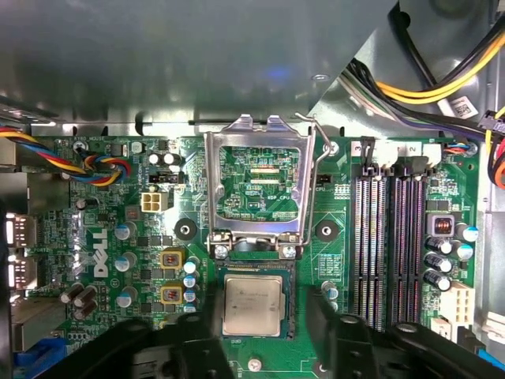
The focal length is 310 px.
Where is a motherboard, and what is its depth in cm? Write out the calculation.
Position in the image: (139, 246)
Edge pixels: (16, 251), (473, 260)
Apparent span = √((473 − 16)² + (260 − 251)²) = 457 px
Real span ≈ 24.7 cm
Depth = focal length × real span ÷ apparent span = 310 × 24.7 ÷ 457 = 16.8 cm
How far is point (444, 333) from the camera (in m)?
0.16
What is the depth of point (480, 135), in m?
0.15
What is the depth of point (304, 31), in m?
0.07
